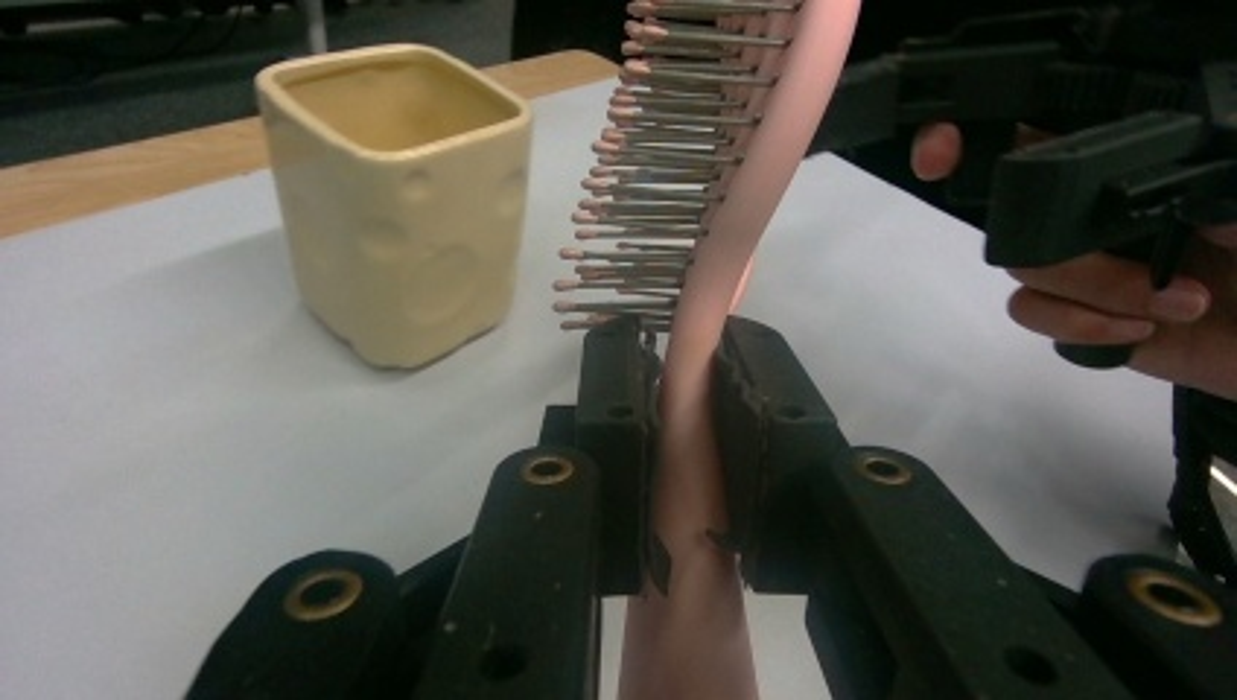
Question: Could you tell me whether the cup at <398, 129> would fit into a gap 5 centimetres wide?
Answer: no

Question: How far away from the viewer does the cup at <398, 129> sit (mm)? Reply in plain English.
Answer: From where the picture was taken, the cup at <398, 129> is about 290 millimetres away.

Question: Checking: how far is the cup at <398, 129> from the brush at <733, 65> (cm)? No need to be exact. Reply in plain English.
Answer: The cup at <398, 129> and the brush at <733, 65> are 24 centimetres apart.

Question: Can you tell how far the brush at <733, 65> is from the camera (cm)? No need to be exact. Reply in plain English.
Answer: The estimated depth of the brush at <733, 65> from the camera is 9 centimetres.

